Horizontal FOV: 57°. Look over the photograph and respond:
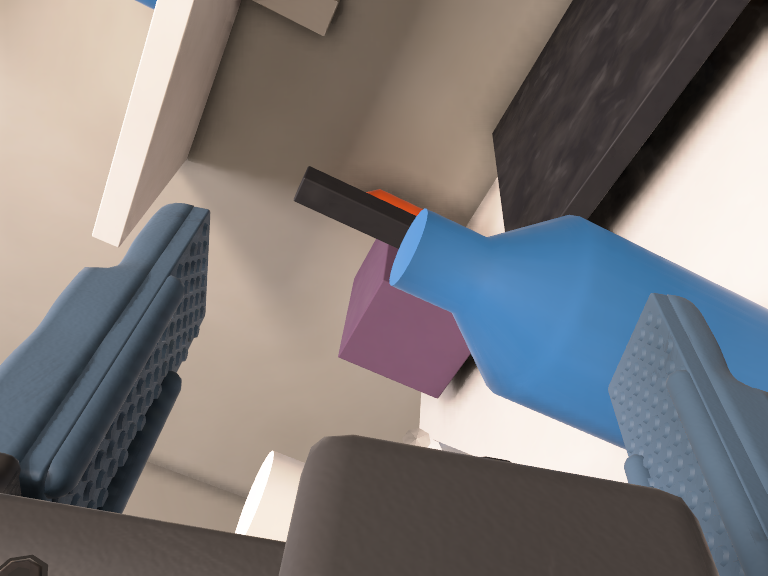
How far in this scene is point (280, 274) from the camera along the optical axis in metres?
1.200

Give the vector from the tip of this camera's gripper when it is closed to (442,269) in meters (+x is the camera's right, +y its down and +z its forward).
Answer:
(0.019, -0.012, 0.177)

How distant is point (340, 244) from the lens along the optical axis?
1.159 meters

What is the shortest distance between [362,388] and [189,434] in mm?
383

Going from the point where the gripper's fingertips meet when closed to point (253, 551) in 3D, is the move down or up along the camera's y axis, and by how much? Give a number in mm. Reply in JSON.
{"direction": "down", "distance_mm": 23}

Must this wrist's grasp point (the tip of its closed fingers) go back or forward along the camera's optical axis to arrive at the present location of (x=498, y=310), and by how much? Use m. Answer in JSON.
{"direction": "forward", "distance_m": 0.175}

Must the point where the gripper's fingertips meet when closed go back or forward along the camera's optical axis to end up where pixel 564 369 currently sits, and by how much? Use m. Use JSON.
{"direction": "forward", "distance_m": 0.166}

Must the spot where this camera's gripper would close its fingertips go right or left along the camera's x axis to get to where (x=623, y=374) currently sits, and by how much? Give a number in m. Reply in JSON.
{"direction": "right", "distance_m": 0.045}

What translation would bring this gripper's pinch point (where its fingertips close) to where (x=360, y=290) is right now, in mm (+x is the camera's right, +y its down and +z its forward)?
(-39, 0, 765)

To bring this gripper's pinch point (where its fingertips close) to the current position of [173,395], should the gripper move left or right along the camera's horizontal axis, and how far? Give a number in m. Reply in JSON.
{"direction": "left", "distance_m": 0.048}

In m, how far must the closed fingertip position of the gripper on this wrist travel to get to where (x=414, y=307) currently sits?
0.668

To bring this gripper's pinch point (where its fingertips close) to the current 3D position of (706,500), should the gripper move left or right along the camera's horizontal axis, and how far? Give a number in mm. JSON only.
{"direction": "right", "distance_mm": 44}

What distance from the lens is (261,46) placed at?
3.250ft

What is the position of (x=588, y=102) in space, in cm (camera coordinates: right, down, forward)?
(20.5, -18.6, 71.3)

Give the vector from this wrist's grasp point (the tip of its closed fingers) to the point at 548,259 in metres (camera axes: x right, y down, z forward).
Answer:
(0.068, -0.017, 0.172)

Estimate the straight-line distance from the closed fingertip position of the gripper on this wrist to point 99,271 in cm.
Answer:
6.8

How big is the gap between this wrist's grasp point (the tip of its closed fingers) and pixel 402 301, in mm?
664

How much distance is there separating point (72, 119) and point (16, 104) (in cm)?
8.4

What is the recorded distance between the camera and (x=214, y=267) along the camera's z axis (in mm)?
1203

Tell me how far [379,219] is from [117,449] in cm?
56.4
